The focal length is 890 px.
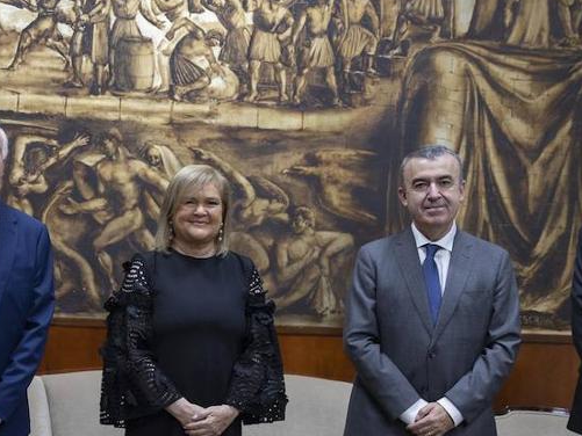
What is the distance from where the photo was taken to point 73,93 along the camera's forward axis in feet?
16.6

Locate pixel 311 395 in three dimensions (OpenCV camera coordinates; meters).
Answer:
(0.11, 1.01, 5.10)

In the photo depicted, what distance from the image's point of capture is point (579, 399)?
3.83 meters

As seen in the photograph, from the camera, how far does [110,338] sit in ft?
10.7

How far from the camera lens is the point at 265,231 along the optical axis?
536 cm

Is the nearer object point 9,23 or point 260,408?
point 260,408

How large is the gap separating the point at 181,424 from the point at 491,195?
3093mm

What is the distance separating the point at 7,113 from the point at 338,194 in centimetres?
199

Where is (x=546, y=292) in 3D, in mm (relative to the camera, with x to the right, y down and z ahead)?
(1507, 465, 5770)

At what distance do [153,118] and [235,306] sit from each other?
2157 mm

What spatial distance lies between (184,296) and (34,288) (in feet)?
1.90

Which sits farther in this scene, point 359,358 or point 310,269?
point 310,269

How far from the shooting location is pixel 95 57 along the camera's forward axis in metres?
5.09

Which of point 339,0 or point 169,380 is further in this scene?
point 339,0

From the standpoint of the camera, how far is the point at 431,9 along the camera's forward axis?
564 centimetres

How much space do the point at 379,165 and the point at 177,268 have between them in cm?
247

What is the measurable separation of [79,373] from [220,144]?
1.56 metres

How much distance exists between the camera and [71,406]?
466 cm

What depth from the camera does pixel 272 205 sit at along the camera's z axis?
5.37 m

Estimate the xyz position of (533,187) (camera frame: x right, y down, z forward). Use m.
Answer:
(1.42, -0.17, 5.76)

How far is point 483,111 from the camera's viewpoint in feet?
18.7
